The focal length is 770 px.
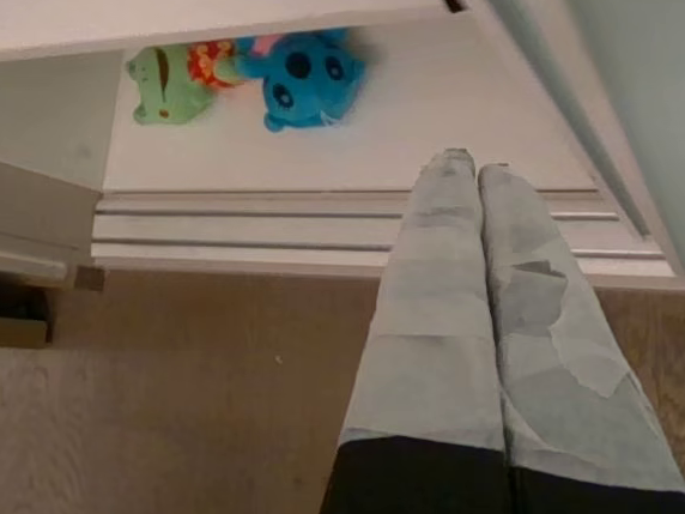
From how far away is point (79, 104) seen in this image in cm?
109.5

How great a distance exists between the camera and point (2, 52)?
0.598 m

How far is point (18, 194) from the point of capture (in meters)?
1.039

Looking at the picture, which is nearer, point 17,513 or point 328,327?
point 328,327

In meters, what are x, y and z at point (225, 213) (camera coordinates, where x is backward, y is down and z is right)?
(-1.066, -0.060, -0.155)

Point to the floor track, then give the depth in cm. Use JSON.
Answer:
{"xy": [253, 225], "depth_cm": 104.5}

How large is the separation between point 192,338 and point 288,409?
189 millimetres

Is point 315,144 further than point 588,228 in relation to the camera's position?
Yes

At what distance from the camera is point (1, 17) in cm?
60.4

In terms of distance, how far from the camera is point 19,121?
39.82 inches

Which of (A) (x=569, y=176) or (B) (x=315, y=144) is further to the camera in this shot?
(B) (x=315, y=144)

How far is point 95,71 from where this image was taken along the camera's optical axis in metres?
1.113

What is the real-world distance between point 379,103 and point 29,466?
0.786m

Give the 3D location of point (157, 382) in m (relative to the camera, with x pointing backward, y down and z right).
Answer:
(-1.156, 0.182, -0.266)

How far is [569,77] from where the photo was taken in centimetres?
35.6

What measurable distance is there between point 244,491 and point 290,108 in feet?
1.698

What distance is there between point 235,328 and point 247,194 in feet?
0.644

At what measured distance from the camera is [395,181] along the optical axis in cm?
94.9
